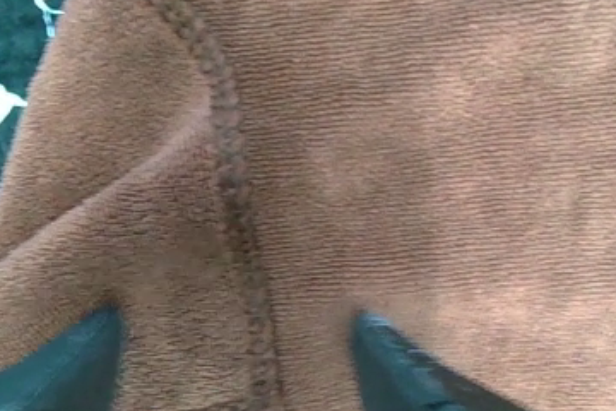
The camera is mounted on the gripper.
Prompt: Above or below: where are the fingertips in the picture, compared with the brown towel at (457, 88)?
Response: below

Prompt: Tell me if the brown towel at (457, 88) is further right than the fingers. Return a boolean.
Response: true

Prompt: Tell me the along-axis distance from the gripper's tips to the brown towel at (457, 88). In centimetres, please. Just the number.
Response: 3.5

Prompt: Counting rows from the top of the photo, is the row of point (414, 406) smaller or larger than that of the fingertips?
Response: larger

